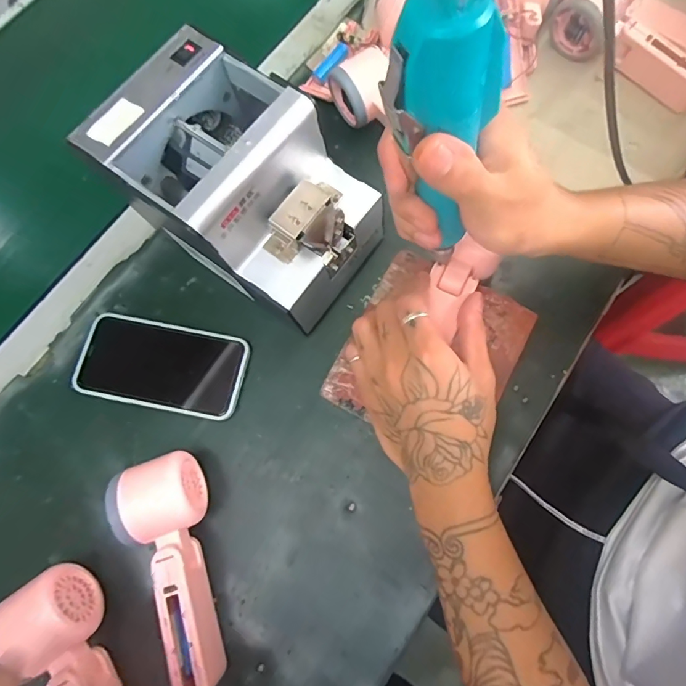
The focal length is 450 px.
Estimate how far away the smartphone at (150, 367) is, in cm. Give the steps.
Edges: (81, 352), (242, 383)
Actual size parallel to the image plane ≈ 14.7 cm
Apparent size = sqrt((242 - 81)^2 + (383 - 352)^2) = 164 px
Depth = focal length * actual size / apparent size = 450 * 14.7 / 164 = 40.3 cm
